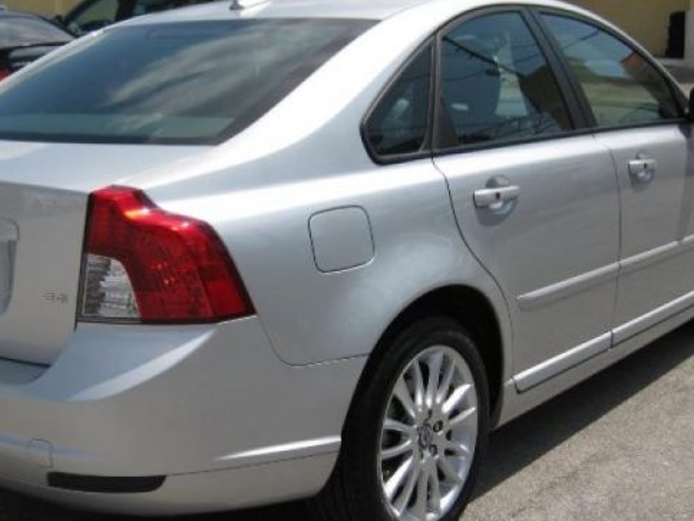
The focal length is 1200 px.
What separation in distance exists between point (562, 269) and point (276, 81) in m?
1.26

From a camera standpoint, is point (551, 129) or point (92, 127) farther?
point (551, 129)

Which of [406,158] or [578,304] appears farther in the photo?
[578,304]

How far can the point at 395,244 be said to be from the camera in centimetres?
349

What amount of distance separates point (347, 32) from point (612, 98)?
143 cm

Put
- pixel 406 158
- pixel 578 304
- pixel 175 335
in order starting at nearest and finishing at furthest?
pixel 175 335 → pixel 406 158 → pixel 578 304

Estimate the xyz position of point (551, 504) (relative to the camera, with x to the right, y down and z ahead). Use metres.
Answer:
(0.68, 0.81, 4.08)

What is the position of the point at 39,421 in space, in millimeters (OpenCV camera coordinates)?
(-793, 415, 3070)

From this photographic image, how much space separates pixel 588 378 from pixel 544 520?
1.03 metres

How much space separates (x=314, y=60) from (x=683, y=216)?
204 cm

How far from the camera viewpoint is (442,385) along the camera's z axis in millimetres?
3768

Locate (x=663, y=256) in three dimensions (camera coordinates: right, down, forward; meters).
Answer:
(1.27, -0.02, 4.92)

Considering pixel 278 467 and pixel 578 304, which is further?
pixel 578 304

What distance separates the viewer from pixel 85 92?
13.2ft

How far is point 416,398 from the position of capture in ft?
12.0

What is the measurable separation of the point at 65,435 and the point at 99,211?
0.58 metres

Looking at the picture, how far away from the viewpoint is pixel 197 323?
120 inches

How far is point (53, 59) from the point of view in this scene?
450 centimetres

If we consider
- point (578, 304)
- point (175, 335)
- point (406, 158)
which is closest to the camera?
point (175, 335)

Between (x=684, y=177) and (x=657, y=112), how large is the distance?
11.6 inches

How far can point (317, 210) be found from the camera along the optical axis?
3317mm

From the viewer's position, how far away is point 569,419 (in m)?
4.89

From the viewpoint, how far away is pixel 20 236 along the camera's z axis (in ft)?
10.5
